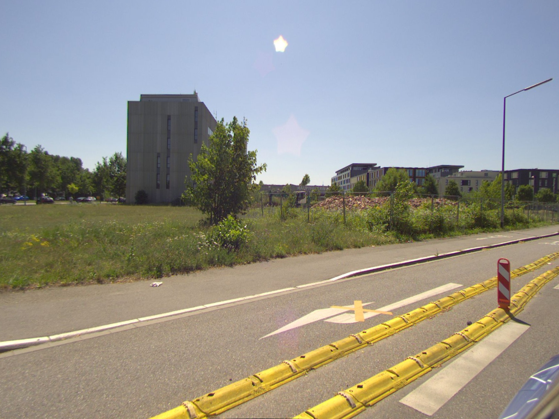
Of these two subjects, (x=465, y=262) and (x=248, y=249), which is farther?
(x=465, y=262)

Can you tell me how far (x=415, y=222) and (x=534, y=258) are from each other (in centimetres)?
541

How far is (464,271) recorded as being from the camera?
8380 millimetres

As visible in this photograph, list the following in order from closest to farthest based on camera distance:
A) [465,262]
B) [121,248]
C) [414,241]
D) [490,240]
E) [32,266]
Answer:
[32,266] < [121,248] < [465,262] < [414,241] < [490,240]

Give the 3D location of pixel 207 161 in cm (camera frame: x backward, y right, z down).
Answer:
(-1689, -354, -228)

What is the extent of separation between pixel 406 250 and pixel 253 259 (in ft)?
18.0

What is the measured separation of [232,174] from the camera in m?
16.1

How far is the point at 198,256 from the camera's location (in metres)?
7.57

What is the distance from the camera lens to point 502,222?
2404cm

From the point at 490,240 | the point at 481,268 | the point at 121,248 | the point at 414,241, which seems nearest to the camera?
the point at 121,248

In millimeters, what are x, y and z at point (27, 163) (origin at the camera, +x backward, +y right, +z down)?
(-51778, -39085, -6912)

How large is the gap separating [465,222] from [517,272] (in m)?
12.9

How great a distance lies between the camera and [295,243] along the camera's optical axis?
10375 millimetres

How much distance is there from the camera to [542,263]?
9653 mm

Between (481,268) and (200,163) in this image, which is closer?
(481,268)

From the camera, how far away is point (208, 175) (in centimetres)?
1678

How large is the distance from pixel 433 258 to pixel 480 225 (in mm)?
13342

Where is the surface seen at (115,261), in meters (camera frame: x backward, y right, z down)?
(-7.28, -3.52, 1.07)

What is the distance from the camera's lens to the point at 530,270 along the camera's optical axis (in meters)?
8.55

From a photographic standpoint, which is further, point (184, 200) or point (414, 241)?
point (184, 200)

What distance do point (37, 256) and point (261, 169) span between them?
10889mm

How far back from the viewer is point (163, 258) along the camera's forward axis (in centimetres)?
724

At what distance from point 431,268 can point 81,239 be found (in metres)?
9.52
